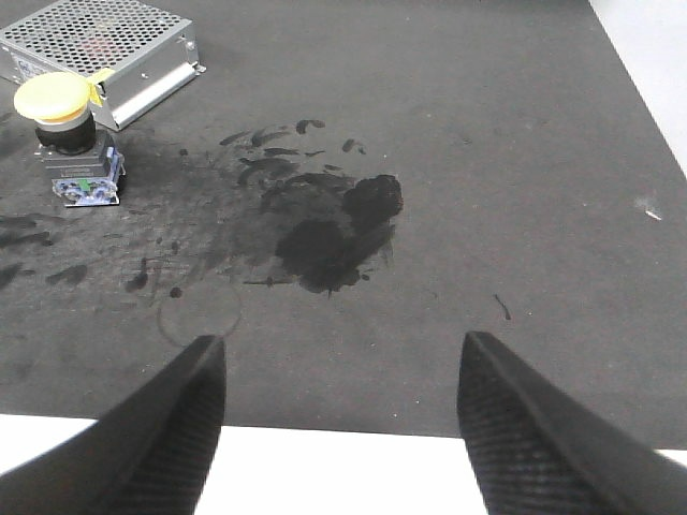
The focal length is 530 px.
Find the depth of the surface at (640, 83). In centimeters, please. About 43.8 centimeters
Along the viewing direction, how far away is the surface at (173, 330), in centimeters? About 28.4 centimeters
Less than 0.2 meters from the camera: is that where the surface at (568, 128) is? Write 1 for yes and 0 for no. 0
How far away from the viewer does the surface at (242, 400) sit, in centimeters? About 26.1 centimeters
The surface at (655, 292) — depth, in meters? About 0.311 meters
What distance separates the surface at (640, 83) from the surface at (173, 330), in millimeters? About 409 millimeters
